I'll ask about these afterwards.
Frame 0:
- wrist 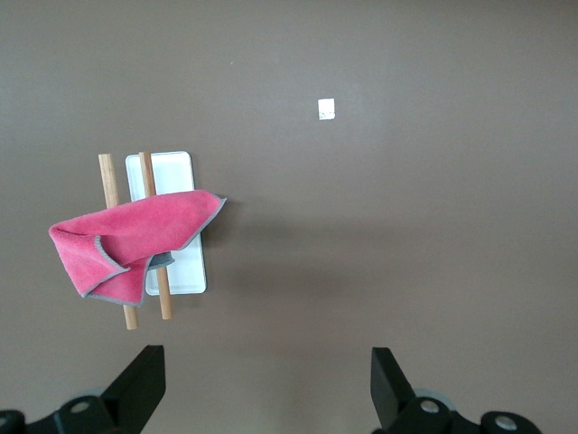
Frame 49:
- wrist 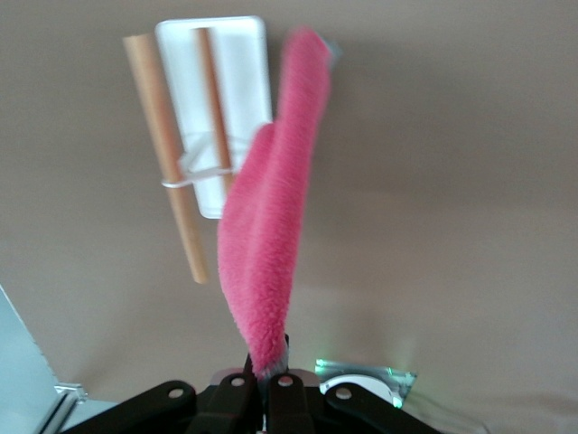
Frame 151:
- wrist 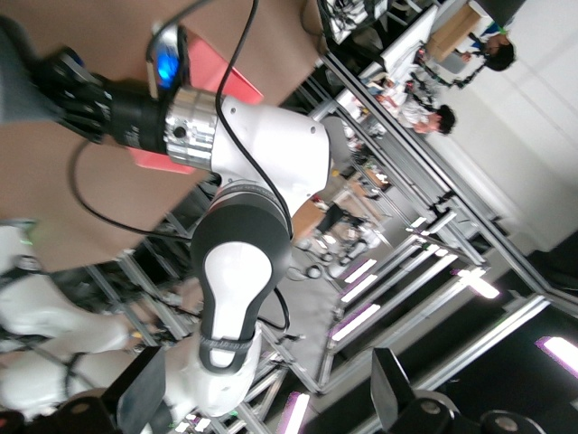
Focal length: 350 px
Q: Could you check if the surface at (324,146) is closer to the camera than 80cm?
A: Yes.
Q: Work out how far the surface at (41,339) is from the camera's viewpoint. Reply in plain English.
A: The depth of the surface at (41,339) is 85.4cm.
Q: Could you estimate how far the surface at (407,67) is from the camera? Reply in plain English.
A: The surface at (407,67) sits 230.9cm from the camera.
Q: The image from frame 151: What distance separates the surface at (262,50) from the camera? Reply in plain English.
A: The depth at the surface at (262,50) is 103.0cm.
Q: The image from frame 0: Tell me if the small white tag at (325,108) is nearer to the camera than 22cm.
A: No.
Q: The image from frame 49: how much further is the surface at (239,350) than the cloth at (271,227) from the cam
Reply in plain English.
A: Relative to the cloth at (271,227), the surface at (239,350) is further back by 50.7cm.
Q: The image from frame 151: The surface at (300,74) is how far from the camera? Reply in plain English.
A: Seen from the camera, the surface at (300,74) lies at a depth of 130.3cm.
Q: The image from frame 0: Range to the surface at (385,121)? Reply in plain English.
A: In camera coordinates, the surface at (385,121) has a depth of 54.4cm.
